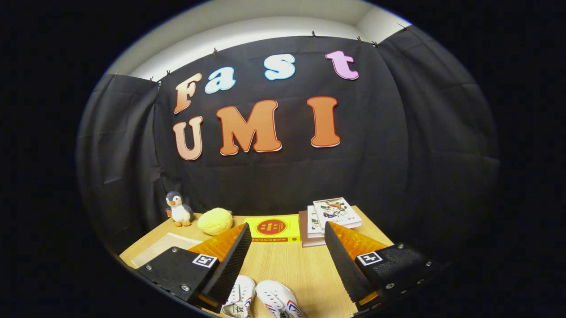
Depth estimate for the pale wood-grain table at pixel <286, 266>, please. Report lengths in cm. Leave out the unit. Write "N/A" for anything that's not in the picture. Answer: 33.7
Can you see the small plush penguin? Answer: Yes.
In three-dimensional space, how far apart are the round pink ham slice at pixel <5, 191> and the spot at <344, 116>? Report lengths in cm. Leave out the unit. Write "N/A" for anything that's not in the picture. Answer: N/A
